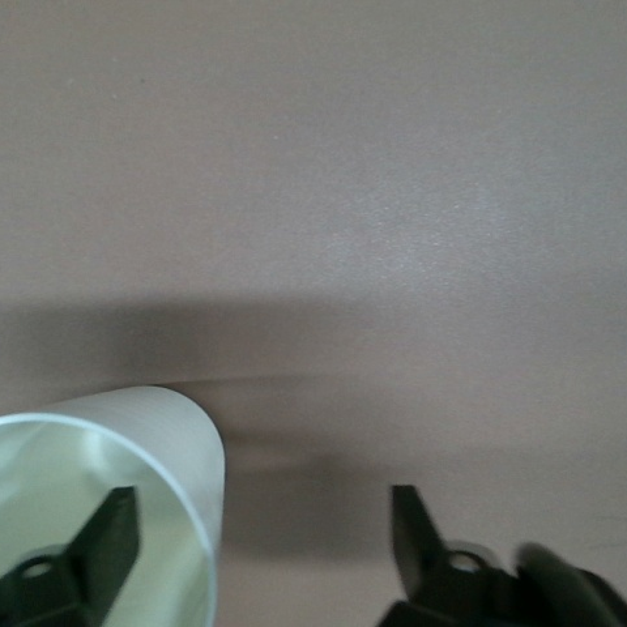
Q: Looking at this frame, how far are the fingertips from the white cup? Tell me briefly.
A: 75mm from the fingertips.
